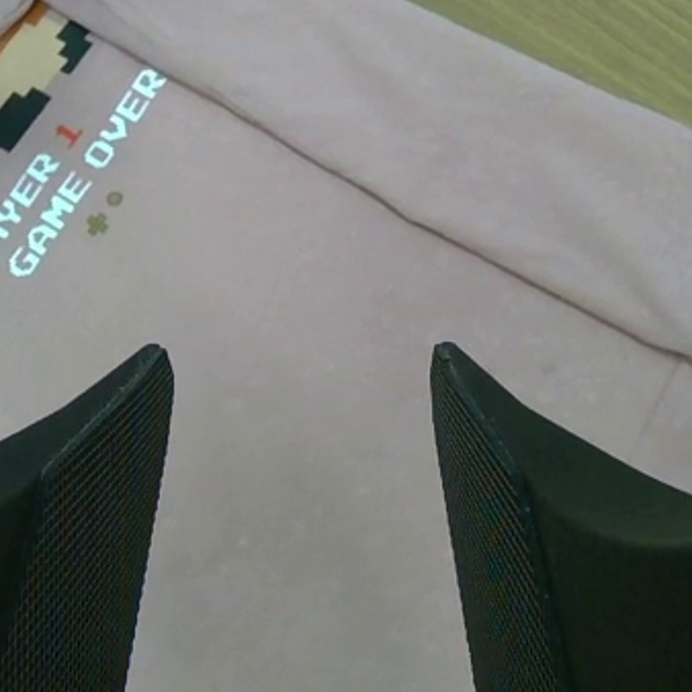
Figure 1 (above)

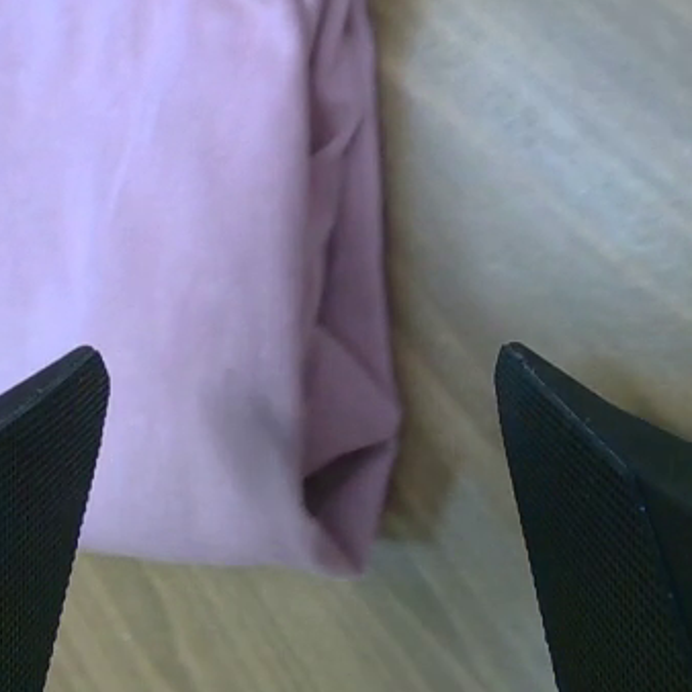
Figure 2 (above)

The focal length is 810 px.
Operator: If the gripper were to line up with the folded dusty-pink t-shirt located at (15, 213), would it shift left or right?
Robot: left
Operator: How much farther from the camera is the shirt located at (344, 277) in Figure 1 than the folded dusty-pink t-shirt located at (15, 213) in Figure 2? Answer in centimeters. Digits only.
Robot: 10.6
